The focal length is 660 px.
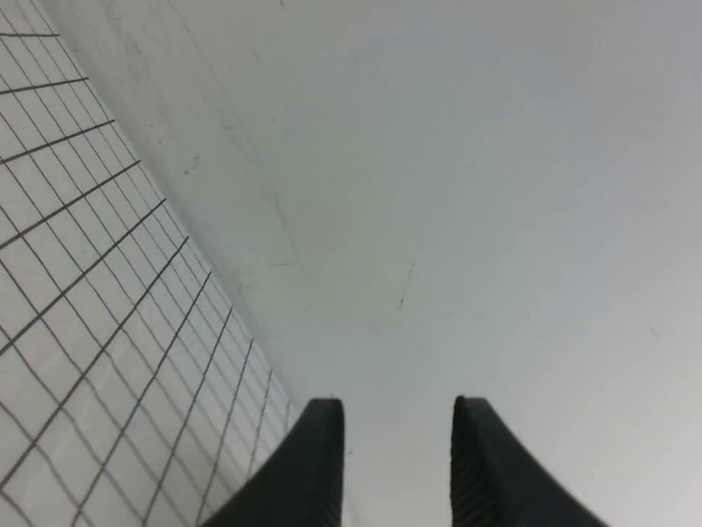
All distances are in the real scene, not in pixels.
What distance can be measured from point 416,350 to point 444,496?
226 mm

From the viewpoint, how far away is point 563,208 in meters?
0.783

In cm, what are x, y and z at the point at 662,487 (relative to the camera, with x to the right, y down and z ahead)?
(43.3, 31.1, 90.5)

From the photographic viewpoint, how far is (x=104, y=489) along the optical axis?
0.409m

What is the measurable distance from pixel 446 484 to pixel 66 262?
0.613m

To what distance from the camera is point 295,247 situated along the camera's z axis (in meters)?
0.796

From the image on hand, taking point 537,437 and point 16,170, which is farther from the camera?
point 537,437

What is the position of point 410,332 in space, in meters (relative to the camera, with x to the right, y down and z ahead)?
(0.076, 0.088, 0.835)

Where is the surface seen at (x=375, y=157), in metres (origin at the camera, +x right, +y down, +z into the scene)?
(0.028, -0.122, 0.764)

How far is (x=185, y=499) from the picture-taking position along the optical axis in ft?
1.606

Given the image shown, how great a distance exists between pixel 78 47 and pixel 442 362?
55.7 centimetres

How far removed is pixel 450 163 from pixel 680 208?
280mm

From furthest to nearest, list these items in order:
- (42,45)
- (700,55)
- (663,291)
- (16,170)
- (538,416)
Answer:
(538,416) → (663,291) → (700,55) → (42,45) → (16,170)

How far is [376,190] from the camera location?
30.58 inches

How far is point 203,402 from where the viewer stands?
600 mm

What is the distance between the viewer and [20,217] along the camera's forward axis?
0.469 metres

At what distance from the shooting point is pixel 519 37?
0.720m

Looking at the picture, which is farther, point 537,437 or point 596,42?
point 537,437

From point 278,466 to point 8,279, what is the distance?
1.277ft

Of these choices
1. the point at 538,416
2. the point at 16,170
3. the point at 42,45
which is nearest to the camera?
the point at 16,170

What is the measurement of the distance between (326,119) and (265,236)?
15.5 centimetres

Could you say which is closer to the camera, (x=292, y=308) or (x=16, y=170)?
(x=16, y=170)

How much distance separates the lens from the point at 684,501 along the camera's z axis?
2.991 ft
